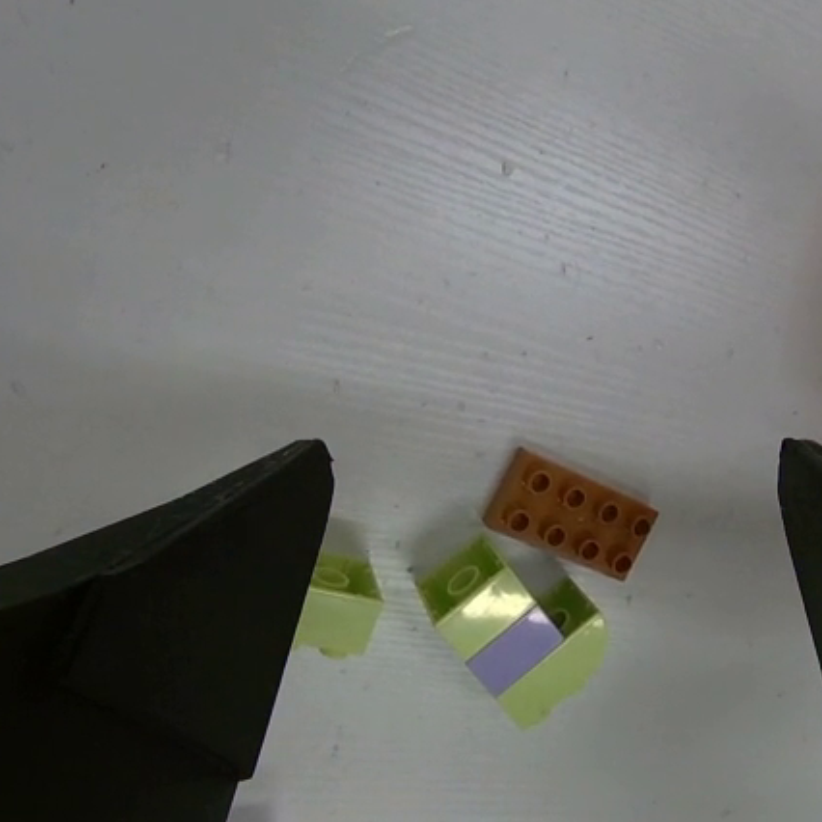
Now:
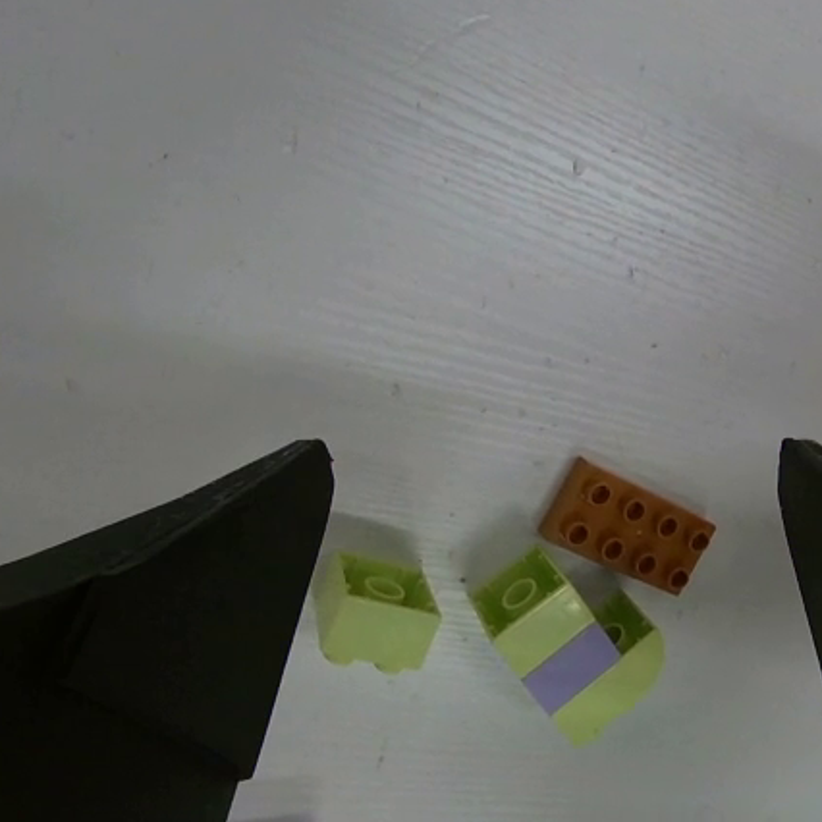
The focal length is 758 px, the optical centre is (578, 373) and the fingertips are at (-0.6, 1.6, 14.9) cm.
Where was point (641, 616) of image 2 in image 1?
[585, 601]
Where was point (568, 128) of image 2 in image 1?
[495, 131]
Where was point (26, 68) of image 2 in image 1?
out of view
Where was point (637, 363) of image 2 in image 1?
[574, 355]
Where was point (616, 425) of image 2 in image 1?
[555, 416]
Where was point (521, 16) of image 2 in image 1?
[445, 26]
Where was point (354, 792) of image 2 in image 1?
[309, 780]
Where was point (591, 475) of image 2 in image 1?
[531, 464]
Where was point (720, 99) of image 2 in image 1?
[644, 101]
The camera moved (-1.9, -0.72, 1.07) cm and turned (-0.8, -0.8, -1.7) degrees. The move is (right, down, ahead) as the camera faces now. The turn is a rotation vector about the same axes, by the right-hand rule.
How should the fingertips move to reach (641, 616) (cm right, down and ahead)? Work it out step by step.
Match in image 1: (585, 601)
Lens distortion: small
Without the rotation = (585, 601) rotated by (0.8, 0.8, 1.7) degrees = (589, 590)
Parallax in x = 589 - 641 = -52 px
Pixels from centre = 589 - 578 = 11 px
Depth = (focal length * move right - pixels from centre * move ahead) / parallax = (758 * (-1.9) - 11 * 1.07) / (-52) = (-1440.2 - 11.77) / (-52) = -1451.97 / (-52) = 27.9 cm
Right of the camera = (x - centre x) * depth / focal length = (641 - 578) * 27.9 / 758 = 2.3 cm
Down from the camera = (y - centre y) * depth / focal length = (616 - 373) * 27.9 / 758 = 8.9 cm
From the fingertips = (right, down, depth) - fingertips = (2.3, 8.9, 27.9) - (-0.6, 1.6, 14.9) = (2.9, 7.3, 13.0) cm
Between the fingers? no
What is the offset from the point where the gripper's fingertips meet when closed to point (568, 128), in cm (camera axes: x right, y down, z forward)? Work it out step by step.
Match in image 1: (495, 131)
Lens distortion: small
Without the rotation = (495, 131) rotated by (0.8, 0.8, 1.7) degrees = (513, 117)
Parallax in x = 513 - 568 = -55 px
Pixels from centre = 513 - 578 = -65 px
Depth = (focal length * move right - pixels from centre * move ahead) / parallax = (758 * (-1.9) - (-65) * 1.07) / (-55) = (-1440.2 - (-69.55)) / (-55) = -1370.65 / (-55) = 24.9 cm
Right of the camera = (x - centre x) * depth / focal length = (568 - 578) * 24.9 / 758 = -0.3 cm
Down from the camera = (y - centre y) * depth / focal length = (128 - 373) * 24.9 / 758 = -8.0 cm
From the fingertips = (right, down, depth) - fingertips = (-0.3, -8.0, 24.9) - (-0.6, 1.6, 14.9) = (0.3, -9.6, 10.0) cm
Between the fingers? no
